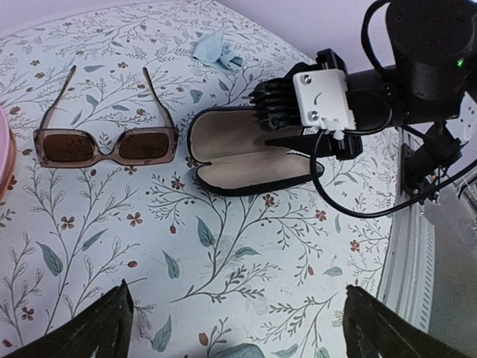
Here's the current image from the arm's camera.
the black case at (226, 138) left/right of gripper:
left
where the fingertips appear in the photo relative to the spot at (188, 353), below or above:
above
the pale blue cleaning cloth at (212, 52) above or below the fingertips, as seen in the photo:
above
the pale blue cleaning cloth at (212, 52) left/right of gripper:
left
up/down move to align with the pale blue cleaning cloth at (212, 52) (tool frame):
up: 4.2 inches
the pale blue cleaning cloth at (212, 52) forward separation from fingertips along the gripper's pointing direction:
16.0 inches
